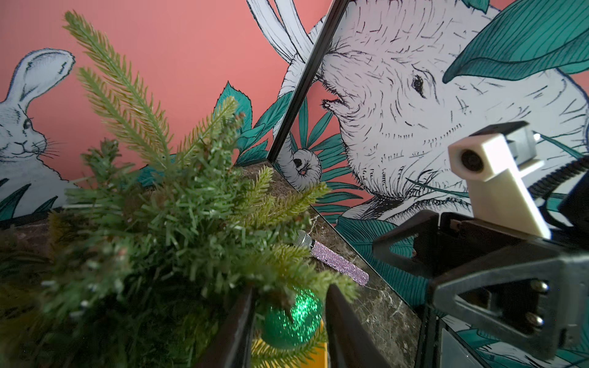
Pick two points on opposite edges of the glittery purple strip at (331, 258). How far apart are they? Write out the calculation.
Physical size ~ 18.4 cm
Opposite edges: (312, 246), (367, 282)
Size in pixels = sqrt((367 - 312)**2 + (282 - 246)**2) = 66 px
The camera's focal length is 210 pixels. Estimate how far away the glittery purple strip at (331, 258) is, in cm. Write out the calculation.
Depth = focal length * physical size / size in pixels = 210 * 18.4 / 66 = 58.5 cm
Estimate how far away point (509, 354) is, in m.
0.549
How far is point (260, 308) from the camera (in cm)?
9.2
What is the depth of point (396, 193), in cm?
63.6
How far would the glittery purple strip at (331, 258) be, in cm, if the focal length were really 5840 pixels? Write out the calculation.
Depth = focal length * physical size / size in pixels = 5840 * 18.4 / 66 = 1628.1 cm
